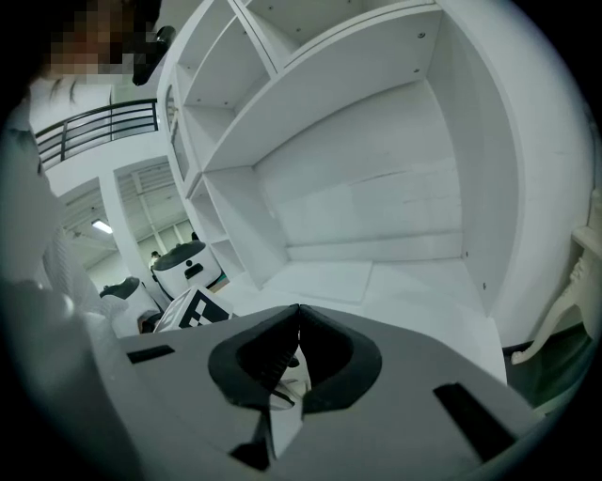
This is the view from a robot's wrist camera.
The distance from the camera to the spot at column 331, row 290 comes out to 41 cm.
The distance between the lens and the spot at column 327, row 302 is 37 cm.
Weighing the spot at column 321, row 320 against the spot at column 239, row 198 for camera distance, the nearer is the spot at column 321, row 320.
The spot at column 239, row 198 and the spot at column 192, row 203 sit about 30 cm from each other.
The spot at column 330, row 241 lies at roughly 54 cm from the camera.
The spot at column 203, row 268 is at a depth of 106 cm.
